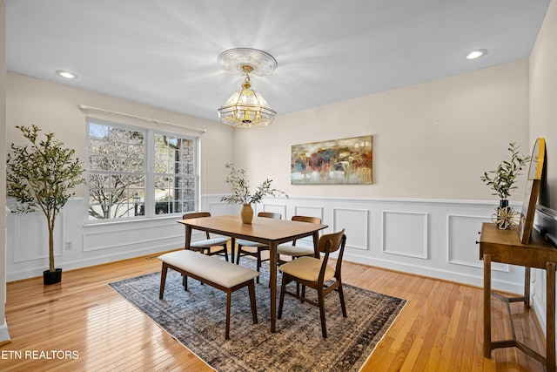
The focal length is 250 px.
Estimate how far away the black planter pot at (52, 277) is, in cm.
306.6
